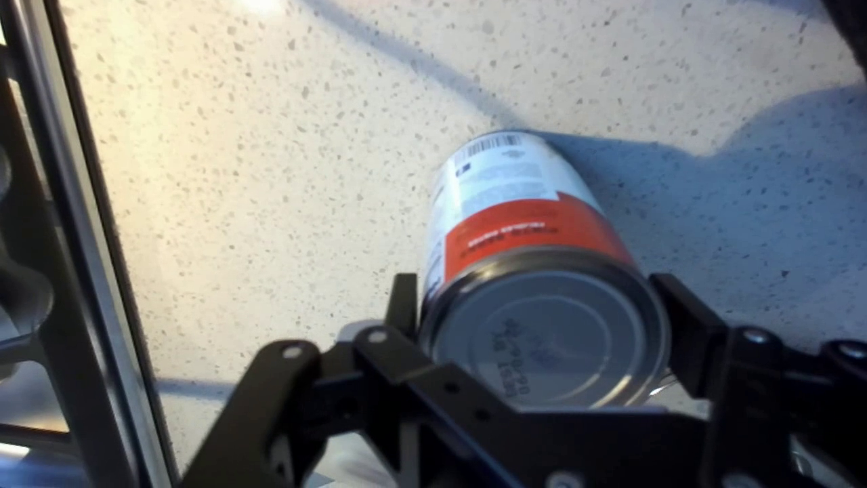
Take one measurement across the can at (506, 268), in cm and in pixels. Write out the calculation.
Real size ≈ 6.4 cm
Edge pixels: (427, 261), (647, 283)
Apparent size = √((647 - 427)² + (283 - 261)²) = 221 px
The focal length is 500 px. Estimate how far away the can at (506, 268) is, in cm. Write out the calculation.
Distance = focal length · real size / apparent size = 500 · 6.4 / 221 = 14.5 cm
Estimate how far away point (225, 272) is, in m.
0.27
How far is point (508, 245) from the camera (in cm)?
13.7
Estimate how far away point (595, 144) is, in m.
0.23
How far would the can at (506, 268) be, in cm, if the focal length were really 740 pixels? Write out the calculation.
Distance = focal length · real size / apparent size = 740 · 6.4 / 221 = 21.4 cm
